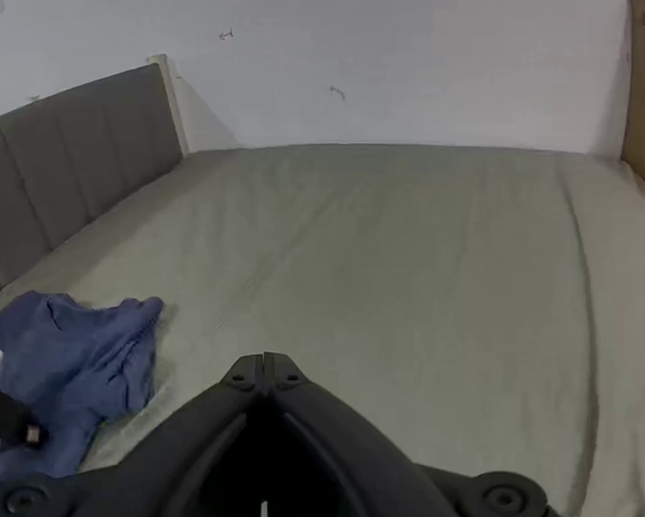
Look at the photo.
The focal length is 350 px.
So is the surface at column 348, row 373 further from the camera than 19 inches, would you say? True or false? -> False.
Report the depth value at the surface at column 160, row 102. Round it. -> The surface at column 160, row 102 sits about 39 inches away.
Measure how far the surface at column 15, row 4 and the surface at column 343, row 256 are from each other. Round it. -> That's roughly 76 inches.
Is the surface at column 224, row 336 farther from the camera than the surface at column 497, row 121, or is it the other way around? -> The surface at column 497, row 121, I'd say.
